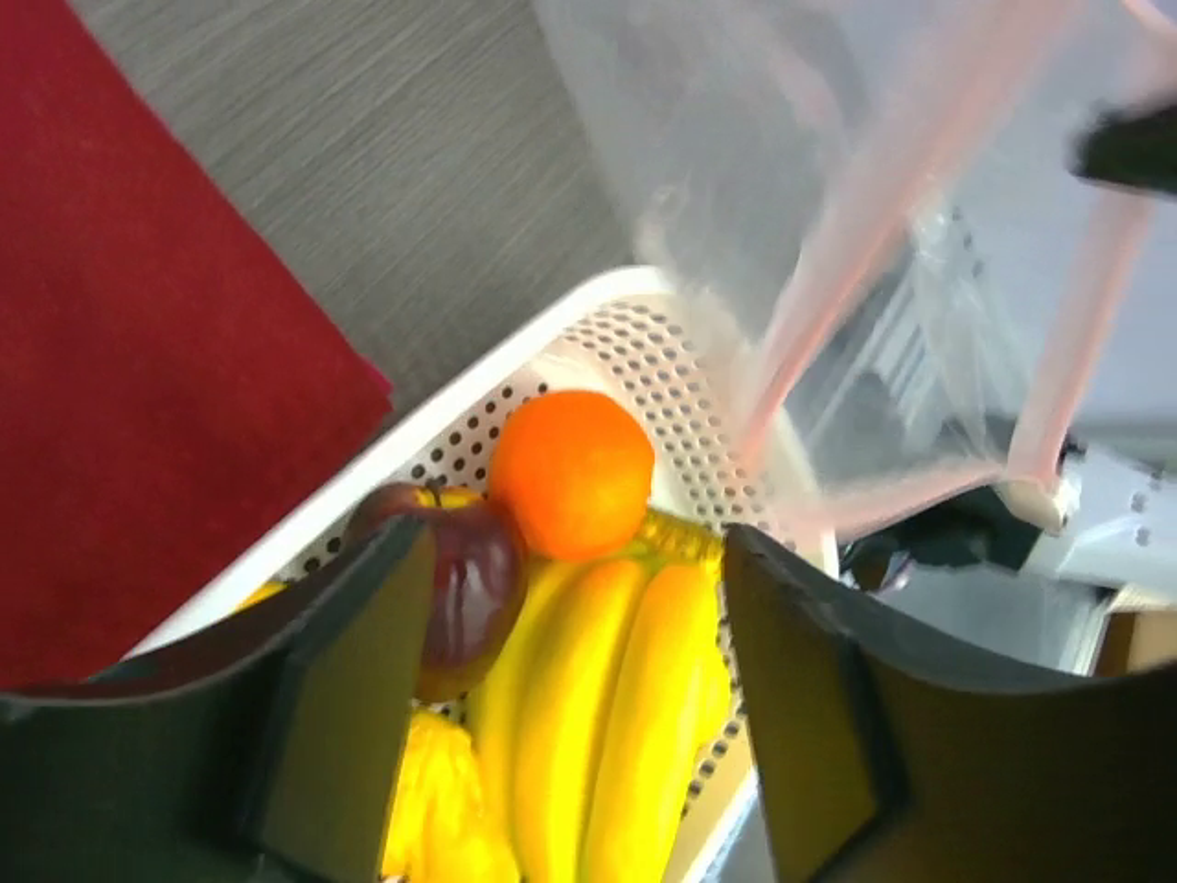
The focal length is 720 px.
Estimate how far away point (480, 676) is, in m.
0.278
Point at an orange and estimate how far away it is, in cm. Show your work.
Location: (574, 458)
Edges: (571, 390), (571, 560)
Size in the image = 560 - 390 = 170 px
Actual size ≈ 7.2 cm
Depth = focal length * actual size / size in the image = 720 * 7.2 / 170 = 30.5 cm
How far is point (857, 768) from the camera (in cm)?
7.6
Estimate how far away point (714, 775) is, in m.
0.337
